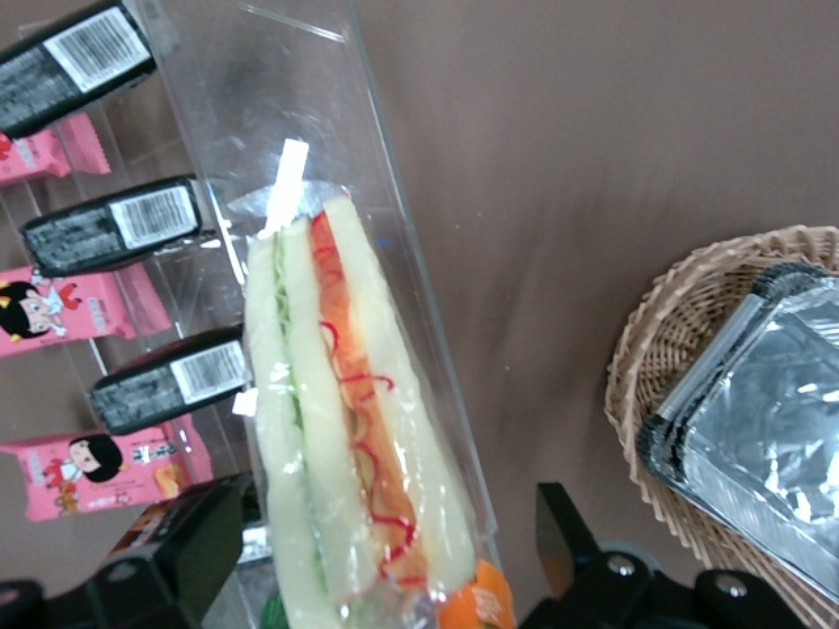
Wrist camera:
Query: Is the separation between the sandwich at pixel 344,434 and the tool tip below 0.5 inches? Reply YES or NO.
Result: NO
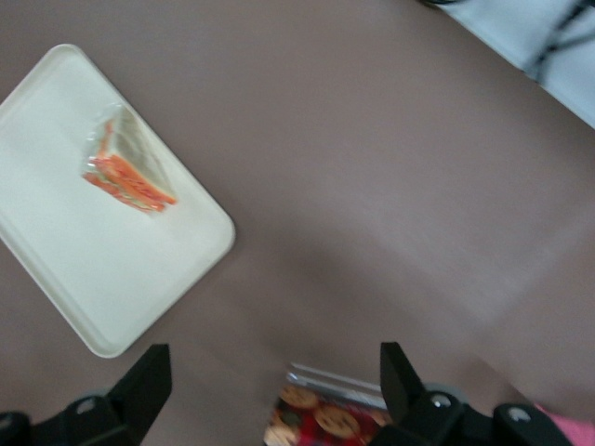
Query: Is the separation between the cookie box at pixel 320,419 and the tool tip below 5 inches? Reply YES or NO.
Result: NO
